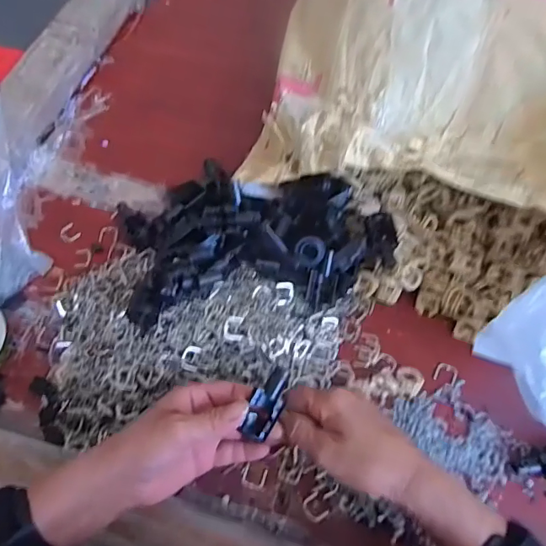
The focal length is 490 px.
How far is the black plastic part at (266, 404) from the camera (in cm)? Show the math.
Endpoints: (282, 368), (248, 440)
Physical size ≈ 5.8 cm
Size in pixels = √((282 - 248)² + (440 - 368)²) = 80 px
Distance from the camera = focal length × physical size / size in pixels = 490 × 5.8 / 80 = 35.5 cm
